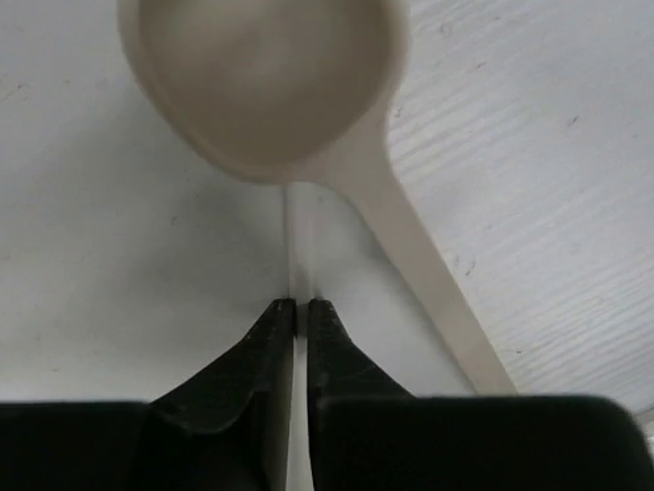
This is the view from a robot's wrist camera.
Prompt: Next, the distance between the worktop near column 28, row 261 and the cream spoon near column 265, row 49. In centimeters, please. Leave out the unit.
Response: 8

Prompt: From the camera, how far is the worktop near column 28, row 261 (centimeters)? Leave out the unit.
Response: 13

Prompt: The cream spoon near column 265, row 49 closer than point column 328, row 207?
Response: Yep

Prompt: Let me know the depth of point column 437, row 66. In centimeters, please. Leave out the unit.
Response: 12

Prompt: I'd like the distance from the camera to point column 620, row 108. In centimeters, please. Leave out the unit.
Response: 13

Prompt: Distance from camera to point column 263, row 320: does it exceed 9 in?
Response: Nope

